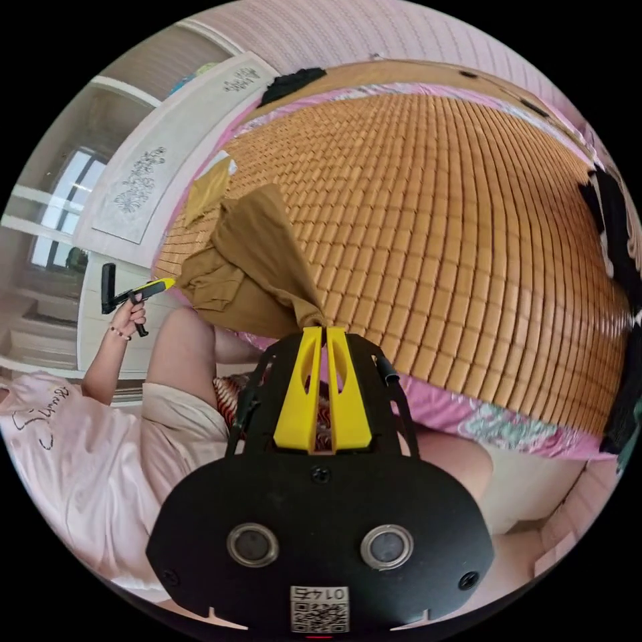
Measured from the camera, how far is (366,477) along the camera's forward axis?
0.042m

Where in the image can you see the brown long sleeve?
[257,265]

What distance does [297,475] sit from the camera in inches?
1.67

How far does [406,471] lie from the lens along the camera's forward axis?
1.64 inches

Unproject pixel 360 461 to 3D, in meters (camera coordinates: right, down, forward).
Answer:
(0.011, 0.040, 0.046)

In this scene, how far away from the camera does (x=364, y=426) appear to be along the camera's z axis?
0.202ft

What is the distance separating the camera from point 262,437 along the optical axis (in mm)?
57

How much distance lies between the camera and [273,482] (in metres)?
0.040

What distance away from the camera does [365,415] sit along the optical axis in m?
0.065

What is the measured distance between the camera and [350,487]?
0.129 ft

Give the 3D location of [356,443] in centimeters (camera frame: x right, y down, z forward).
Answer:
(1.2, 4.1, 5.7)
